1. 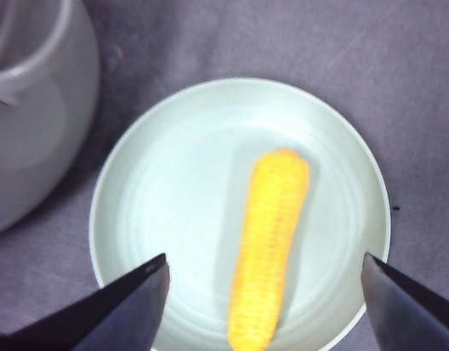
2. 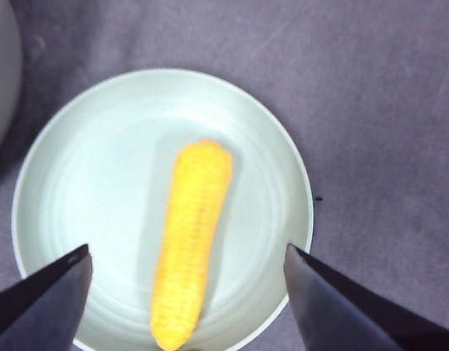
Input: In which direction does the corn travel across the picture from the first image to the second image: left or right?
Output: left
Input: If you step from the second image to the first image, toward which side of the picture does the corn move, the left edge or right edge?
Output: right edge
